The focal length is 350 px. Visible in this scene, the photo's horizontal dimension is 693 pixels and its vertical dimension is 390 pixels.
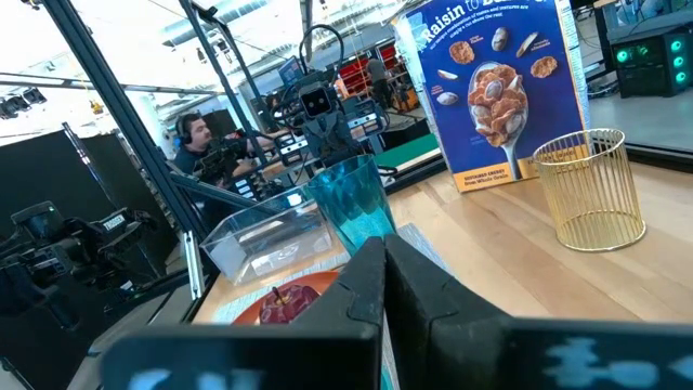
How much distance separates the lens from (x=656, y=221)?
1.147 ft

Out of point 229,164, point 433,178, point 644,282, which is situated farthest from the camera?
point 229,164

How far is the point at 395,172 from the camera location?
2.614 ft

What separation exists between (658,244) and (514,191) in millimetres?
220

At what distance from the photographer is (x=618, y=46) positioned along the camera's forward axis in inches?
120.03

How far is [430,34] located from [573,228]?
13.27 inches

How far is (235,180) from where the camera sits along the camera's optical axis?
2.194 metres

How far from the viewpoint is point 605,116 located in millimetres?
2955

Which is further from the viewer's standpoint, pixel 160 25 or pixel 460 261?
pixel 160 25

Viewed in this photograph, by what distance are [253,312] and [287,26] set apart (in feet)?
17.696

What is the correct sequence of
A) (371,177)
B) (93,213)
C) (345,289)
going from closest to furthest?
(345,289) → (371,177) → (93,213)

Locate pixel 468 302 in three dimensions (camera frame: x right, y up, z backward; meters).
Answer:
(0.022, -0.020, -0.063)

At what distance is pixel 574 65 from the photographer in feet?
1.526

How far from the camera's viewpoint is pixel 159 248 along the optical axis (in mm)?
3911

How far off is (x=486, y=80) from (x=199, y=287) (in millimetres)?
639

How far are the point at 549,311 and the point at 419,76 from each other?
389mm

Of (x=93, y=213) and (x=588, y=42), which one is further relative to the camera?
(x=588, y=42)

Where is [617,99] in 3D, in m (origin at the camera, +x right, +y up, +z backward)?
(2.503, 0.862, -3.190)

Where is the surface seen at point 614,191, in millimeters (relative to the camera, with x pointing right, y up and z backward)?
(264, 2, -341)

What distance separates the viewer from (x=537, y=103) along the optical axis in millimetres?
501

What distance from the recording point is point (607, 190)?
0.341 meters

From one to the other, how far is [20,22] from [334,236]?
4609mm

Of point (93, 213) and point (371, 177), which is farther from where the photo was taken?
point (93, 213)
